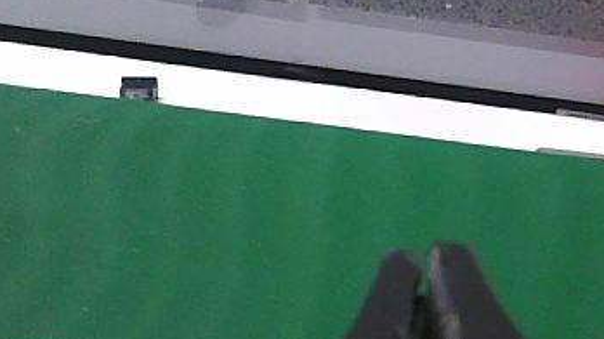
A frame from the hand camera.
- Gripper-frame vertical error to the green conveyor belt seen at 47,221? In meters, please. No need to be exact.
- 0.08 meters down
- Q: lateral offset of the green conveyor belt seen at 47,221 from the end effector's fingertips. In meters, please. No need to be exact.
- 0.14 meters left
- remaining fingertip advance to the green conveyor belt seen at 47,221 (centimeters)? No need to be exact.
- 17 centimeters
